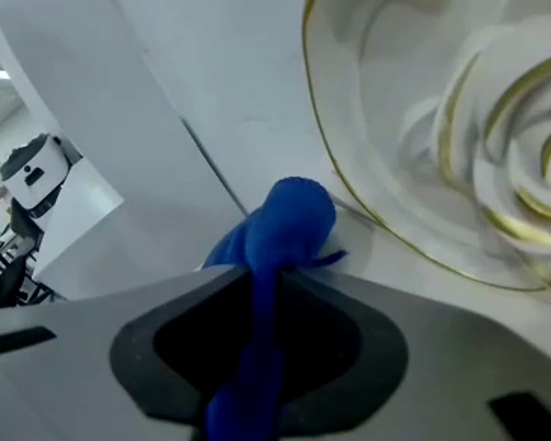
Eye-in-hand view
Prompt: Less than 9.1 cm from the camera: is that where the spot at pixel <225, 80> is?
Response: no

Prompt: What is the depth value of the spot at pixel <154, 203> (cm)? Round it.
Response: 58 cm

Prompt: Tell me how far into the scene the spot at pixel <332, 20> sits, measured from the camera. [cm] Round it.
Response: 5 cm

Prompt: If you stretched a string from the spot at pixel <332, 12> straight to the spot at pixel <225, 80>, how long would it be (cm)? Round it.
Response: 20 cm

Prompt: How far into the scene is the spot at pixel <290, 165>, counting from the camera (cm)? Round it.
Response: 25 cm

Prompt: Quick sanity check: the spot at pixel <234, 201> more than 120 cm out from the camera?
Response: no

